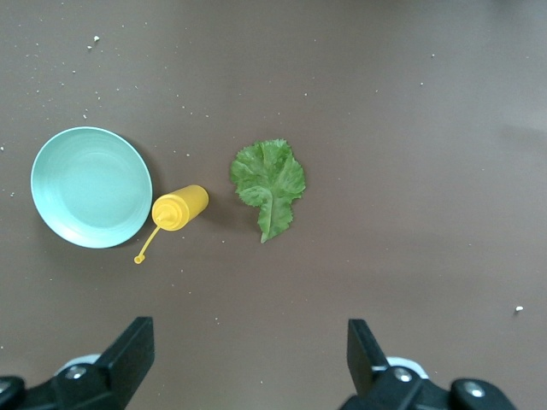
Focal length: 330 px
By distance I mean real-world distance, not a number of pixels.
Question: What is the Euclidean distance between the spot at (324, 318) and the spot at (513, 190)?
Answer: 39.0 cm

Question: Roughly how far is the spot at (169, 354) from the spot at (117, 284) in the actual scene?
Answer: 16.2 cm

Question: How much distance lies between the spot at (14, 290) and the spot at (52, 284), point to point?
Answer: 7.1 cm

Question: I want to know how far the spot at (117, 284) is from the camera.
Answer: 58.9 cm

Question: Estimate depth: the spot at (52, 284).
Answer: 58.9 cm

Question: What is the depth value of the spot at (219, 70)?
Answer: 52.5 cm

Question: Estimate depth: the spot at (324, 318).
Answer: 59.6 cm

